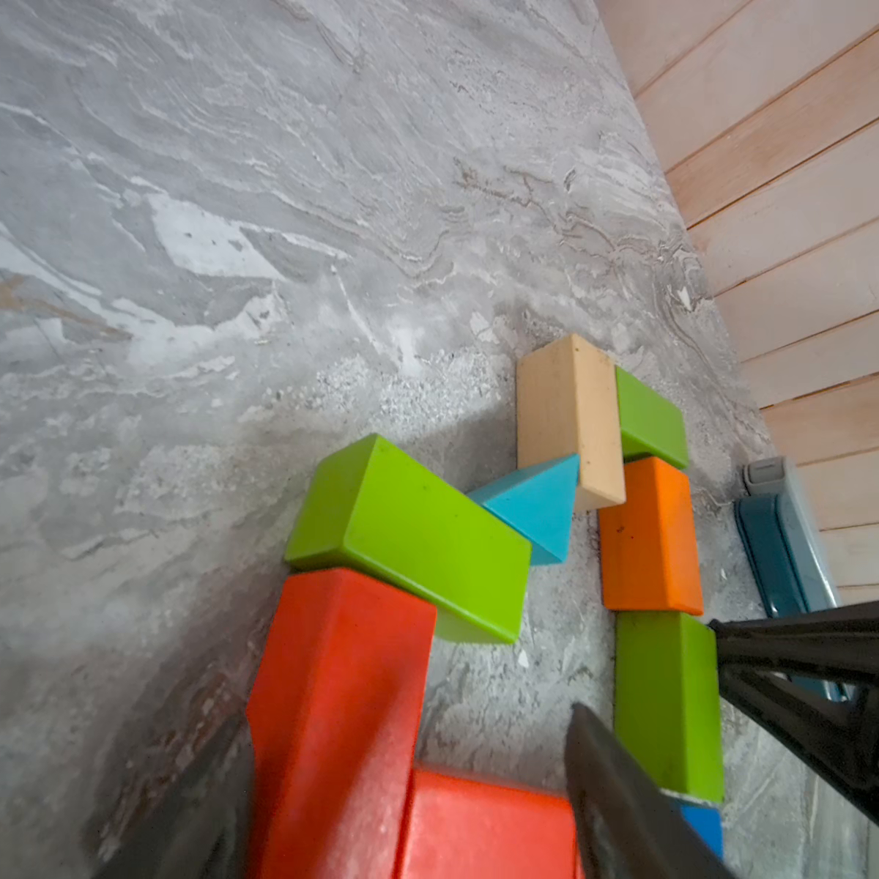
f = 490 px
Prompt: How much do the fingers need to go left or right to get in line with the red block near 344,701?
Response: Left by 0.013 m.

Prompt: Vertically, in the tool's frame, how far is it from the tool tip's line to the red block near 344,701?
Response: Up by 0.004 m.

